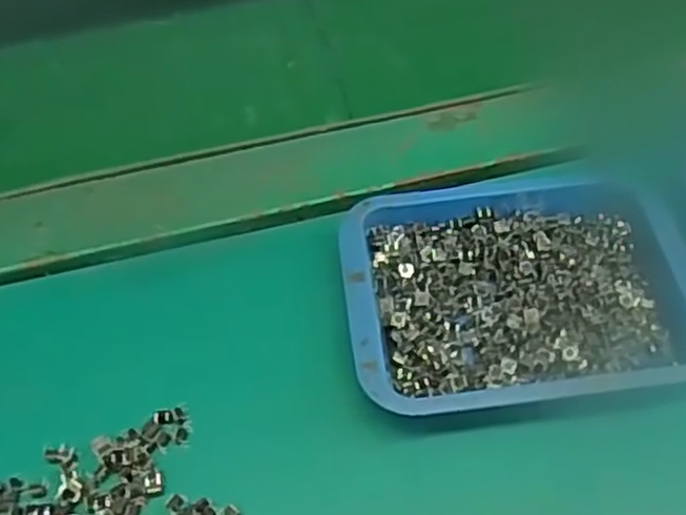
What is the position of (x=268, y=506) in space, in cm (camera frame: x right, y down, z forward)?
(-3.0, 9.9, 31.0)

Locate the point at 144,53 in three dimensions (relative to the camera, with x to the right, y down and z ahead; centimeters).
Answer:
(-12.7, -13.1, 49.8)

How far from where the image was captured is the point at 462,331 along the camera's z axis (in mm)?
348

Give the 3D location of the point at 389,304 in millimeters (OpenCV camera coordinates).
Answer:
(21, 22, 357)

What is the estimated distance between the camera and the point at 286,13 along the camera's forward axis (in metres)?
0.516

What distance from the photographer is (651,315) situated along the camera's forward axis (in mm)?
353

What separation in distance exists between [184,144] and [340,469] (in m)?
0.221

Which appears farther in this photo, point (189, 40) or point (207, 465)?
point (189, 40)

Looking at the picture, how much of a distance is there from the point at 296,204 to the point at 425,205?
6.8 centimetres

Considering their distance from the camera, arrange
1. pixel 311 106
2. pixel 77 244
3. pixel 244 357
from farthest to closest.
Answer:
pixel 311 106 > pixel 77 244 > pixel 244 357

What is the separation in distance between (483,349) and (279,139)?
173 mm

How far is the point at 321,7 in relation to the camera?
20.34 inches

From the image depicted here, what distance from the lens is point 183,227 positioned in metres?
0.401

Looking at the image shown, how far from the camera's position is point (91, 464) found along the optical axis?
0.323 m

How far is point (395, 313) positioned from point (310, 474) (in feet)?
0.268

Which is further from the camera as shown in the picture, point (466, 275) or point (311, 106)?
point (311, 106)

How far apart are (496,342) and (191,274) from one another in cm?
15.4

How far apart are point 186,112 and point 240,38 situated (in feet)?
0.234

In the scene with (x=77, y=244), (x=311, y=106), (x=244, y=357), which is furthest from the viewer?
(x=311, y=106)

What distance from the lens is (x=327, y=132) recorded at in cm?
43.0

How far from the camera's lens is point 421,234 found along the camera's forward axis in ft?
1.239

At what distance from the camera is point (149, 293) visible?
0.379 metres

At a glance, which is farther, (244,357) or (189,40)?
(189,40)
